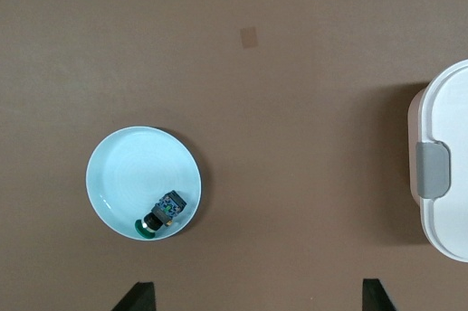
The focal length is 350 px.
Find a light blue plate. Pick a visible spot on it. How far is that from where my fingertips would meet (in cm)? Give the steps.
Where the fingertips would meet: at (261, 287), depth: about 16.4 cm
Light blue plate: at (140, 164), depth: about 56.4 cm
Ahead = object depth - fingertip depth = 56.4 - 16.4 = 40.0 cm
Right of the fingertips: about -22.0 cm
Down from the fingertips: about -4.7 cm
Distance = sqrt(ahead^2 + right^2 + down^2) = sqrt(40.0^2 + (-22.0)^2 + (-4.7)^2) = 45.9 cm
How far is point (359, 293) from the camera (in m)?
0.58
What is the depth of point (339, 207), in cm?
56.1
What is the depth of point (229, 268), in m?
0.58
